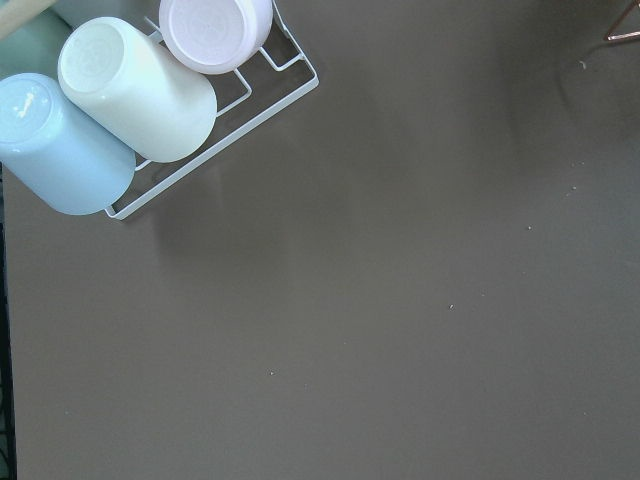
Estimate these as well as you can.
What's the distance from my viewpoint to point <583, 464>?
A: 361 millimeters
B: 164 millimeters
A: 361 millimeters
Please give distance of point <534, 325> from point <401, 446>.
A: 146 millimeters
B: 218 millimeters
A: 146 millimeters
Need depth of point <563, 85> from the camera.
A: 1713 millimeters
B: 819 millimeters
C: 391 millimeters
C: 391 millimeters
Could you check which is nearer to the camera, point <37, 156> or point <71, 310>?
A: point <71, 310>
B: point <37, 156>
B: point <37, 156>
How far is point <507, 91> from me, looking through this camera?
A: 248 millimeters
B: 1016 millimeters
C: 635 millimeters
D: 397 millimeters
D: 397 millimeters
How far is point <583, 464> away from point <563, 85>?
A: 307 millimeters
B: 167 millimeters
A: 307 millimeters
